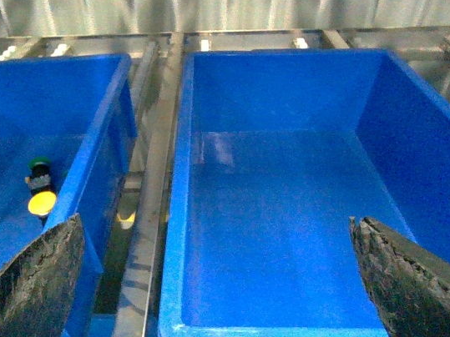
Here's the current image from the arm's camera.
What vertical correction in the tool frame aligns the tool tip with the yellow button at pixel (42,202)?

Down by 23.1 centimeters

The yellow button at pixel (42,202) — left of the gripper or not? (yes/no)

Yes

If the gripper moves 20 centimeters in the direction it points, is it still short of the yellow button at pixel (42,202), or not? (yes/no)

Yes

